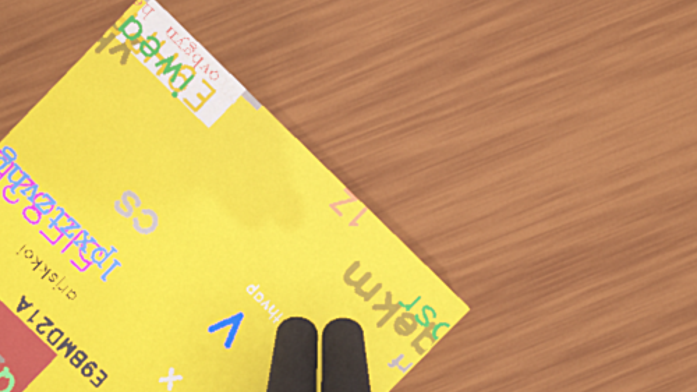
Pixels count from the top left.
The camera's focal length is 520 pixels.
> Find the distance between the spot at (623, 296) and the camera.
The camera is separated from the spot at (623, 296) by 19.8 centimetres.
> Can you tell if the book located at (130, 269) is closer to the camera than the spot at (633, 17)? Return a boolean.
True
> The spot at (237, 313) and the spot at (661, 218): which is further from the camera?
Of the spot at (237, 313) and the spot at (661, 218), the one with the larger depth is the spot at (661, 218).
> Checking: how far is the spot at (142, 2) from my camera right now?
The distance from the camera to the spot at (142, 2) is 17.2 centimetres.
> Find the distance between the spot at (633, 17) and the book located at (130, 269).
Taking depth into account, the spot at (633, 17) and the book located at (130, 269) are 20.3 centimetres apart.
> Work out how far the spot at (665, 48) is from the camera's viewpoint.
The estimated depth of the spot at (665, 48) from the camera is 20.0 centimetres.
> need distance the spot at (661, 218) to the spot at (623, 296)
Between the spot at (661, 218) and the spot at (623, 296), the distance is 3.2 centimetres.
